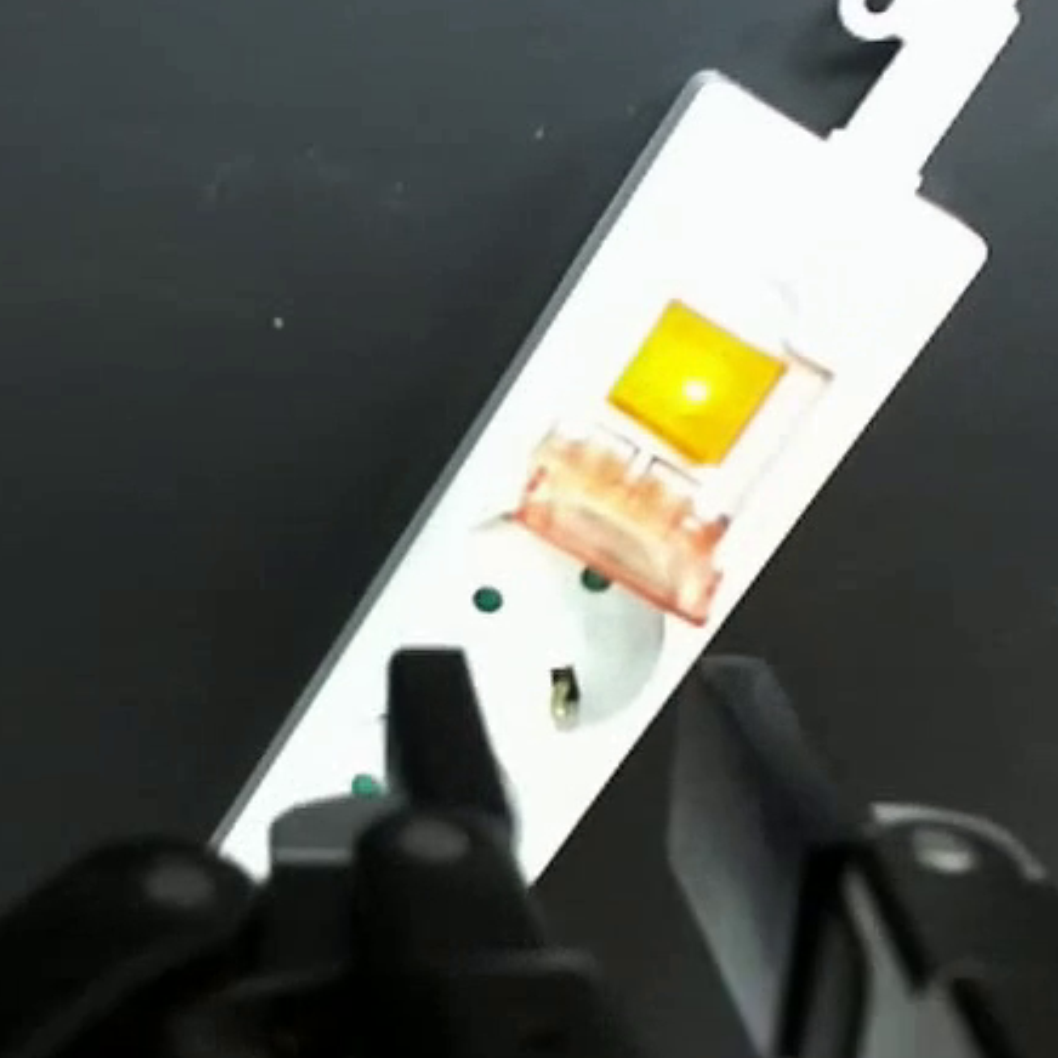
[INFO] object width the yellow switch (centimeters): 2.1
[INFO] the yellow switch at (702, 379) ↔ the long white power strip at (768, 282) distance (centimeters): 1.8
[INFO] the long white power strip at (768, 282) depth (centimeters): 27.4
